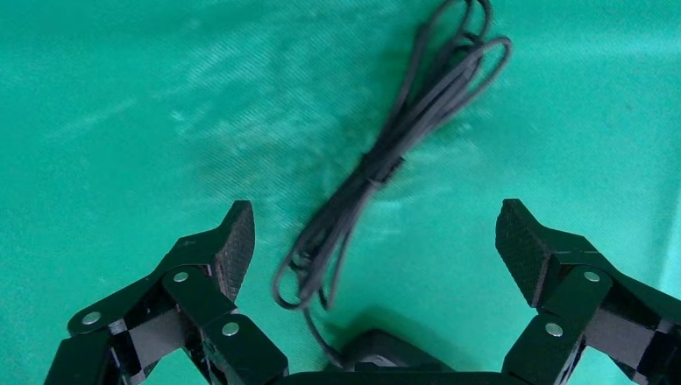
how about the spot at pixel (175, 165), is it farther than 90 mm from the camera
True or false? True.
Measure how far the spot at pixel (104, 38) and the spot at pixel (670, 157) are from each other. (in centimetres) They're about 25.1 cm apart.
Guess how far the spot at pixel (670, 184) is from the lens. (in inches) That's 7.0 in.
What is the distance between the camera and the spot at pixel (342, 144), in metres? Close to 0.167 m.
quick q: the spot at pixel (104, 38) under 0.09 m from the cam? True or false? False.
